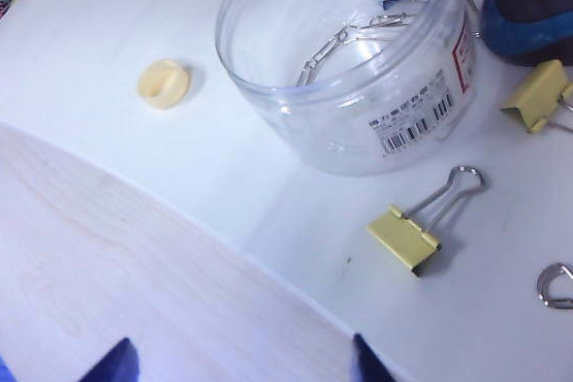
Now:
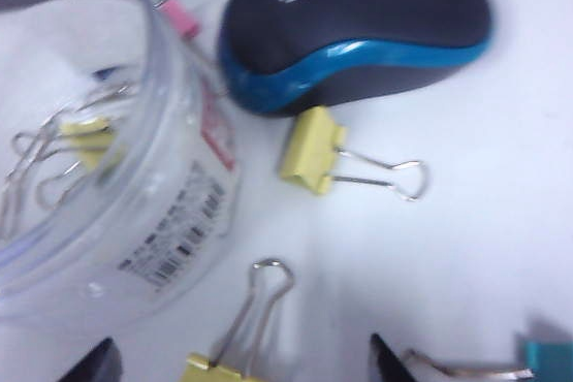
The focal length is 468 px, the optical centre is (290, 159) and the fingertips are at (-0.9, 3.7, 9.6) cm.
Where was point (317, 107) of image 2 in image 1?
[555, 60]
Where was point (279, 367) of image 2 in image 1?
[451, 240]
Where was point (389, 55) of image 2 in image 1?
out of view
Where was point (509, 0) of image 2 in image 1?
out of view
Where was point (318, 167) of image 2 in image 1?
[539, 110]
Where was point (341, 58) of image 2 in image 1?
out of view
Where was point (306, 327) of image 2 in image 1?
[481, 222]
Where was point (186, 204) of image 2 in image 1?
[424, 99]
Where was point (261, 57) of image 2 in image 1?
[520, 8]
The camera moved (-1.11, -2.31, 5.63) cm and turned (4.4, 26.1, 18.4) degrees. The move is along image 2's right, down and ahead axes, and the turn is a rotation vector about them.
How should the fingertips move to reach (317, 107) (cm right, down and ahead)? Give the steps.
In image 1: (555, 60)
Lens distortion: small
Without the rotation = (555, 60) rotated by (-4.4, -26.1, -18.4) degrees = (287, 70)
Shift in y = 70 - 107 = -37 px
Pixels from centre = 70 - 159 = -89 px
Depth = (focal length · move down - pixels from centre · move ahead) / shift = (468 · (-2.31) - (-89) · 5.63) / (-37) = (-1081.08 - (-501.07)) / (-37) = -580.01 / (-37) = 15.7 cm
Right of the camera = (x - centre x) · depth / focal length = (317 - 290) · 15.7 / 468 = 0.9 cm
Down from the camera = (y - centre y) · depth / focal length = (107 - 159) · 15.7 / 468 = -1.7 cm
From the fingertips = (right, down, depth) - fingertips = (0.9, -1.7, 15.7) - (-0.9, 3.7, 9.6) = (1.8, -5.4, 6.1) cm
If I closed now, would that point be between the fingertips? no
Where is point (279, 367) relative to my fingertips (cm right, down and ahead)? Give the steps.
In image 1: (451, 240)
Lens distortion: small
Without the rotation = (451, 240) rotated by (-4.4, -26.1, -18.4) degrees = (258, 252)
Shift in y = 252 - 367 = -115 px
Pixels from centre = 252 - 159 = 93 px
Depth = (focal length · move down - pixels from centre · move ahead) / shift = (468 · (-2.31) - 93 · 5.63) / (-115) = (-1081.08 - 523.59) / (-115) = -1604.67 / (-115) = 14.0 cm
Right of the camera = (x - centre x) · depth / focal length = (279 - 290) · 14.0 / 468 = -0.3 cm
Down from the camera = (y - centre y) · depth / focal length = (367 - 159) · 14.0 / 468 = 6.2 cm
From the fingertips = (right, down, depth) - fingertips = (-0.3, 6.2, 14.0) - (-0.9, 3.7, 9.6) = (0.6, 2.5, 4.4) cm
If I closed now, would that point be between the fingertips? no
